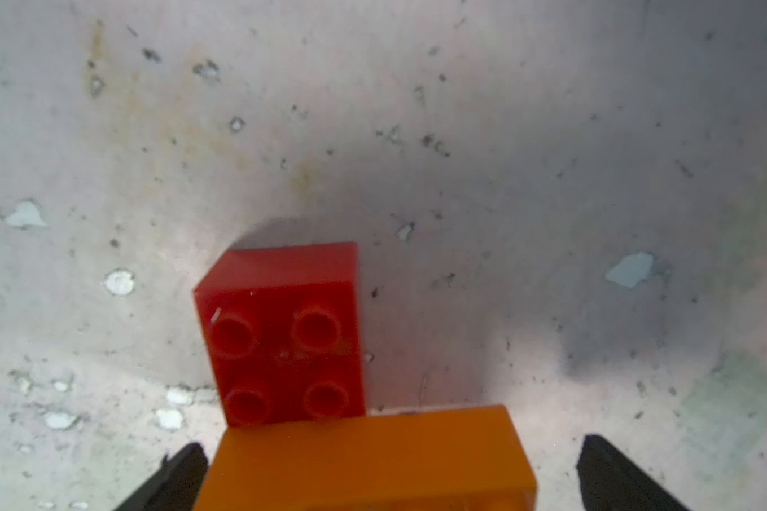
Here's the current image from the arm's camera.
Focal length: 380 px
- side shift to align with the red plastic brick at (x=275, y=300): 2.2 cm left
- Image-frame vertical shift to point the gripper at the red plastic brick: up
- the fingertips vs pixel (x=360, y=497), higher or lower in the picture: higher
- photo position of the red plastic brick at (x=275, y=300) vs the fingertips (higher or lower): higher
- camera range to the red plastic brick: 7.4 cm
